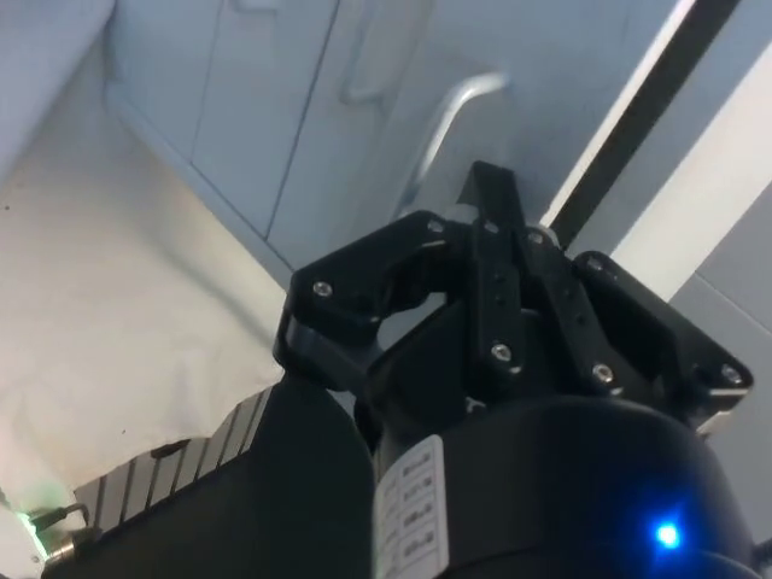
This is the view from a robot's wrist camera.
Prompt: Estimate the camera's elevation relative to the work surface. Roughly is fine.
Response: 39 cm.

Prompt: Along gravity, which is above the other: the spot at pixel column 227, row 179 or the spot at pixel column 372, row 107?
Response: The spot at pixel column 372, row 107.

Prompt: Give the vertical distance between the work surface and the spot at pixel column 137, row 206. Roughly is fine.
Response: 0 cm.

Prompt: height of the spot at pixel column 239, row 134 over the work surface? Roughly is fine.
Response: 13 cm.

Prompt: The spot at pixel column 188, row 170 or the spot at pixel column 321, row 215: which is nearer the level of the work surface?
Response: The spot at pixel column 188, row 170.

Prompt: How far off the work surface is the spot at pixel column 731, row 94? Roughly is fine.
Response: 34 cm.

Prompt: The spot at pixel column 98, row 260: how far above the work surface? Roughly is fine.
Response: 0 cm.

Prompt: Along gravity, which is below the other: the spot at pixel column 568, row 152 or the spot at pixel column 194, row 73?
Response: The spot at pixel column 194, row 73.

